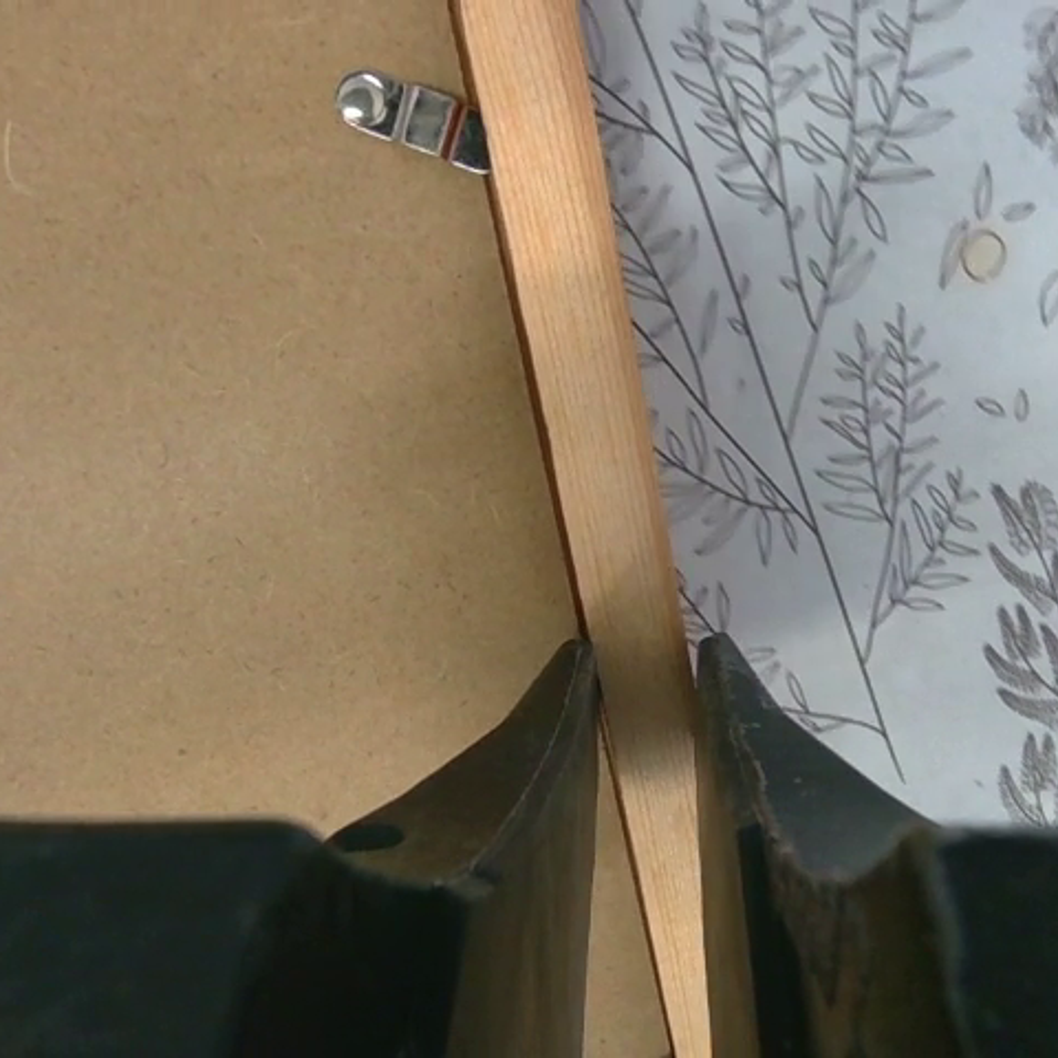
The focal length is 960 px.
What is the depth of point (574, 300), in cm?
12.8
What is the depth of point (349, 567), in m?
0.149
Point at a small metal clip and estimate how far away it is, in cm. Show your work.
Pixel: (411, 115)
Endpoints: (338, 88), (485, 142)
Span in pixels = sqrt((485 - 338)**2 + (142 - 88)**2) = 157 px
Physical span ~ 2.1 cm
Distance from the camera = focal length * physical span / span in pixels = 960 * 2.1 / 157 = 12.8 cm
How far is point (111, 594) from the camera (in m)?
0.145
